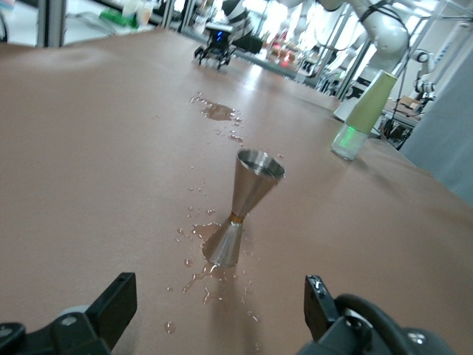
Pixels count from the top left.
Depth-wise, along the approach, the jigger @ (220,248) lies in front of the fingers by 0.149 m.
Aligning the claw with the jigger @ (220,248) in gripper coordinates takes 0.010 m to the left and 0.025 m down.
